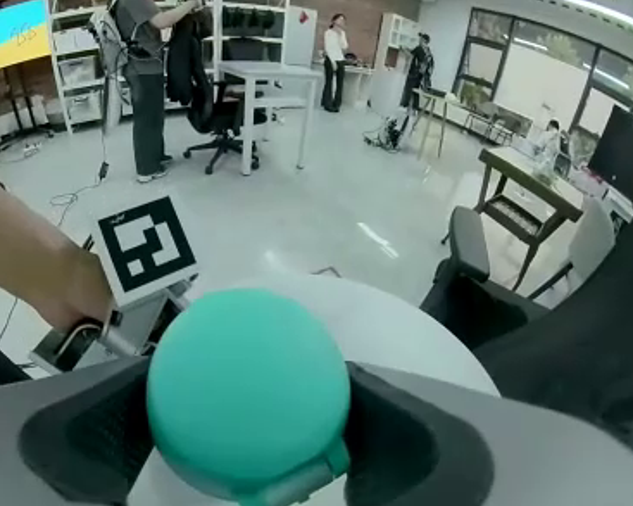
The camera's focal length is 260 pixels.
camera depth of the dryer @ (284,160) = No dryer in view.
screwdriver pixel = Not found.
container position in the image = (247,396)
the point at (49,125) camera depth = 207 cm.
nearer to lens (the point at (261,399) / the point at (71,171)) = The point at (261,399).
